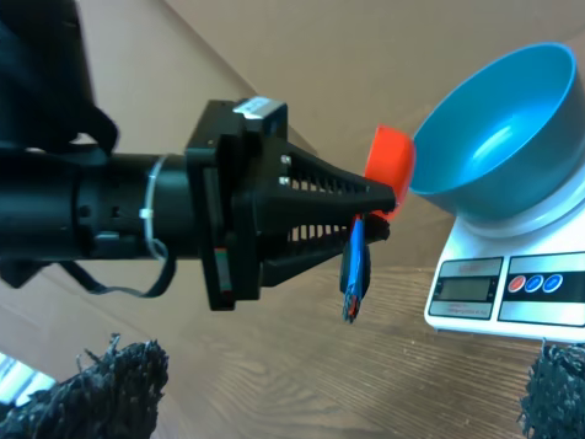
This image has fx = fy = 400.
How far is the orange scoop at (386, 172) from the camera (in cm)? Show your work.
Physical span ≈ 2.8 cm
Endpoints: (367, 168), (411, 179)
Span in the image = √((411 - 367)² + (179 - 168)²) = 45 px
Depth = focal length × physical span / span in the image = 400 × 2.8 / 45 = 24.9 cm
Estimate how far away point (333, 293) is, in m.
0.538
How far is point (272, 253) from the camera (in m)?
0.208
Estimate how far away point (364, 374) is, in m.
0.395
